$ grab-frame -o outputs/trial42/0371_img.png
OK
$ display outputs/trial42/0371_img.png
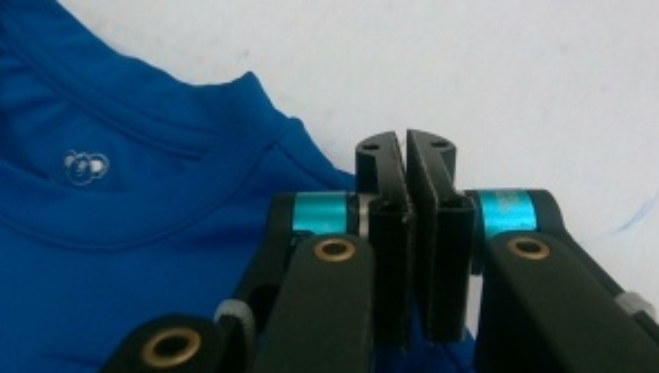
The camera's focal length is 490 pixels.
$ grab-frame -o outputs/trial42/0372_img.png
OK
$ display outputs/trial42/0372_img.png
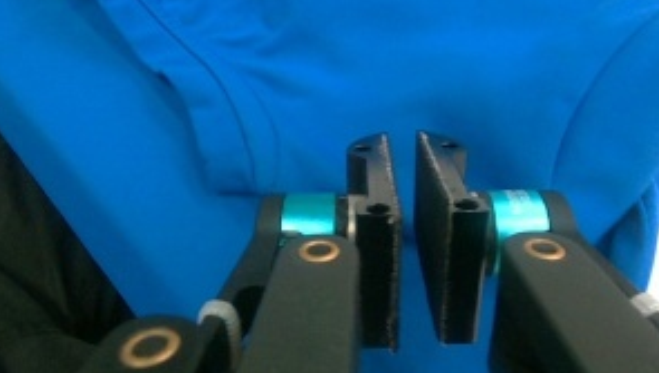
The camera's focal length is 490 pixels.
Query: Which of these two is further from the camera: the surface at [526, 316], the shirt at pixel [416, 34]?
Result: The shirt at pixel [416, 34] is deeper.
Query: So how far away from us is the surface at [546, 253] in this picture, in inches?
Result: 2.9 inches, roughly.
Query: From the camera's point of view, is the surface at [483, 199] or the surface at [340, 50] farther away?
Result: That's the surface at [340, 50].
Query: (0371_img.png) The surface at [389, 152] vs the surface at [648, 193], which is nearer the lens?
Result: Pretty sure it's the surface at [389, 152].
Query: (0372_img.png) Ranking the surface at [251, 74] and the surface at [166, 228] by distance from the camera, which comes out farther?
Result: The more distant is the surface at [251, 74].
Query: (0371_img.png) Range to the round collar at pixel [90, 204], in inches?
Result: About 5.9 inches from the camera.
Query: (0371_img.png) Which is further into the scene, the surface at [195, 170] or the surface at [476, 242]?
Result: I'd go with the surface at [195, 170].
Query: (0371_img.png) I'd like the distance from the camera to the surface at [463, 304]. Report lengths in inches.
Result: Roughly 3.4 inches.
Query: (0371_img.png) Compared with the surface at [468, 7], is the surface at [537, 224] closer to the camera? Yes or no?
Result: yes
